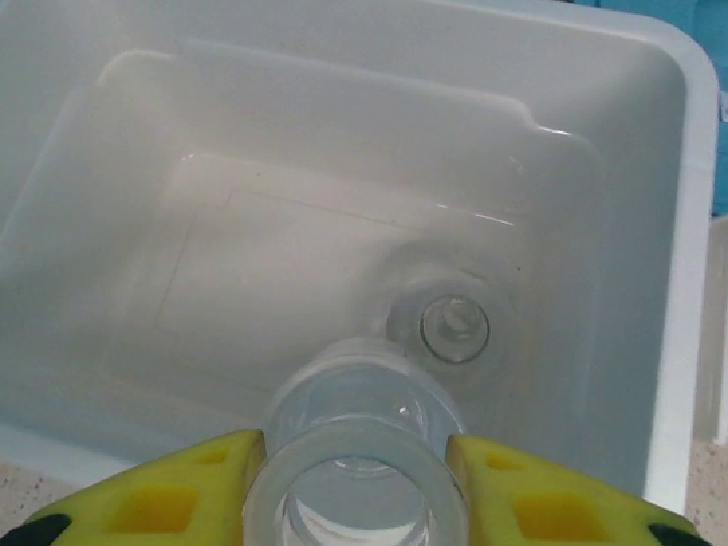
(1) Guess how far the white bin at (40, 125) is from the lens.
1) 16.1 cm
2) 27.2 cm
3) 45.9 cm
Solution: 2
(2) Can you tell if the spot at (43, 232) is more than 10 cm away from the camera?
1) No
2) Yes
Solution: 2
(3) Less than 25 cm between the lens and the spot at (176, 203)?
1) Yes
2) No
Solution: 2
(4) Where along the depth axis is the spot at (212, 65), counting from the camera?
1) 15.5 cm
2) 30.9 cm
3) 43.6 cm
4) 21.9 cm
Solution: 2
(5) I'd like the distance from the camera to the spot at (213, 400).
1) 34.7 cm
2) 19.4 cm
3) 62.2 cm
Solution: 1
